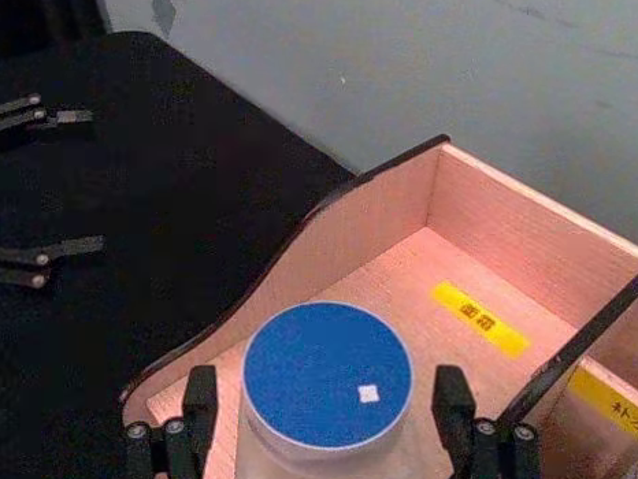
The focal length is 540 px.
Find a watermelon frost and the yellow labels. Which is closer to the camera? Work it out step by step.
Watermelon frost: at (327, 381), depth ≈ 14.2 cm
Yellow labels: at (481, 316), depth ≈ 25.3 cm
Depths: 14.2 < 25.3
Answer: watermelon frost
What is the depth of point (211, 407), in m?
0.146
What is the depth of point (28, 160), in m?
0.509
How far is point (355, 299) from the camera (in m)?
0.262
